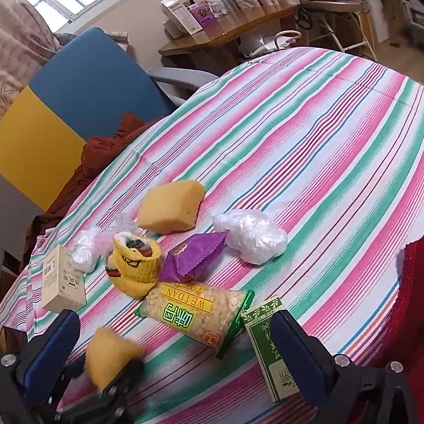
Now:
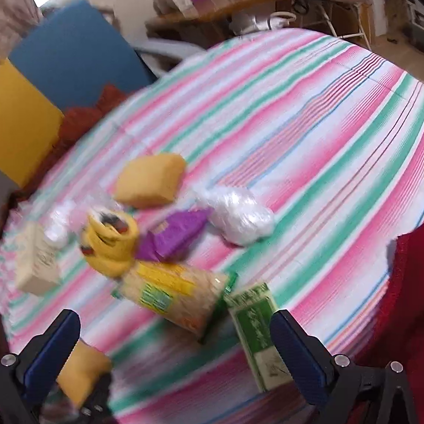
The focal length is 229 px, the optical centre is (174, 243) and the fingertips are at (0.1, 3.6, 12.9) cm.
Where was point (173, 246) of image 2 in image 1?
[192, 267]
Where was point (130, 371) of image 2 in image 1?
[151, 385]
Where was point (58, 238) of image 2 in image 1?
[85, 262]
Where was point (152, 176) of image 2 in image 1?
[173, 202]
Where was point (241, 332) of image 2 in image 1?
[256, 346]
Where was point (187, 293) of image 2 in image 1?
[206, 311]
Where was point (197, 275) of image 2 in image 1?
[216, 294]
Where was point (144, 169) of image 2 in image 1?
[165, 196]
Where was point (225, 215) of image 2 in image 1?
[241, 237]
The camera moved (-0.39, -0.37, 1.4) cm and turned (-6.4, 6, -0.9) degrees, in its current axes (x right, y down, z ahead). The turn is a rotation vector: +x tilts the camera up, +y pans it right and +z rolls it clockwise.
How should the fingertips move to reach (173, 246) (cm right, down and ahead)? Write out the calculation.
In image 1: (192, 267)
Lens distortion: small
Without the rotation = (192, 267) rotated by (6.4, -6, 0.9) degrees = (168, 241)
Shift in x = 168 - 173 = -5 px, too small to triangulate
Depth by eye ≈ 16.4 cm
Right of the camera = (x - centre x) * depth / focal length = (173 - 174) * 16.4 / 229 = -0.1 cm
Down from the camera = (y - centre y) * depth / focal length = (246 - 243) * 16.4 / 229 = 0.2 cm
From the fingertips = (right, down, depth) - fingertips = (-0.1, 0.2, 16.4) - (0.1, 3.6, 12.9) = (-0.2, -3.4, 3.5) cm
Between the fingers? no
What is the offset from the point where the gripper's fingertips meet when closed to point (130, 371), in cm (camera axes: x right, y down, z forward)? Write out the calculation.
In image 1: (151, 385)
Lens distortion: too large to triangulate
Depth by eye ≈ 19.2 cm
Right of the camera ≈ -4.2 cm
Down from the camera ≈ 12.3 cm
From the fingertips = (right, down, depth) - fingertips = (-4.2, 12.3, 19.2) - (0.1, 3.6, 12.9) = (-4.3, 8.7, 6.3) cm
Between the fingers? no
